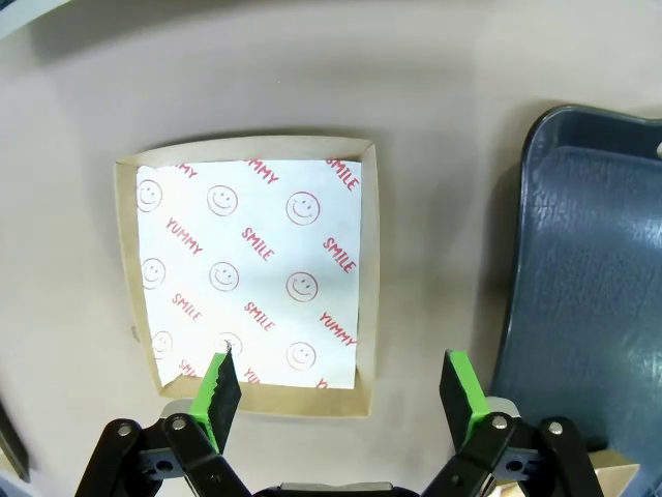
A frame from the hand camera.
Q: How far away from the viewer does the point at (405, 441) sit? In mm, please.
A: Roughly 234 mm
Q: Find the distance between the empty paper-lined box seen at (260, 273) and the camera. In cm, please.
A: Roughly 20.4 cm
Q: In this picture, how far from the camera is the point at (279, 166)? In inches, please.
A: Roughly 7.3 in
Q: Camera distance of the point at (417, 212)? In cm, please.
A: Roughly 18.9 cm
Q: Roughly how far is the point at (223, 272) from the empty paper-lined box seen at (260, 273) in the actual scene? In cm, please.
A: Roughly 2.2 cm
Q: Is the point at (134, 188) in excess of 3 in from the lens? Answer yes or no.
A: Yes
